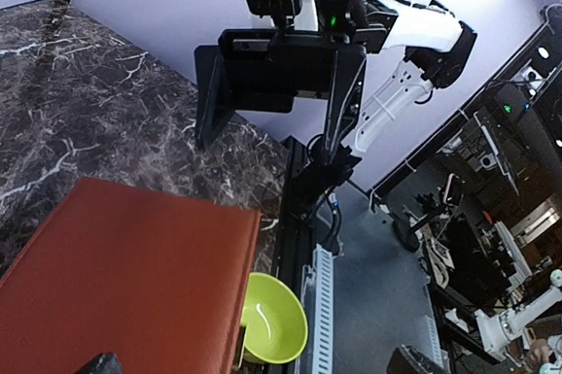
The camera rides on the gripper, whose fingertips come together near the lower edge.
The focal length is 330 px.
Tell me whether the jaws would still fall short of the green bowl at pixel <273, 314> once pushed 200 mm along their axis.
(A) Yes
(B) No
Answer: A
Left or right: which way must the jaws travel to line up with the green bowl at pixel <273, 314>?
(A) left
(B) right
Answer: B
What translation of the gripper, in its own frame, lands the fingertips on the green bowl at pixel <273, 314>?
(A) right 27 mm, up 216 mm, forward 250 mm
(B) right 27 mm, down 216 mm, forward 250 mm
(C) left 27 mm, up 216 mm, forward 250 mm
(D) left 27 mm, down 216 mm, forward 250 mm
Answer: B
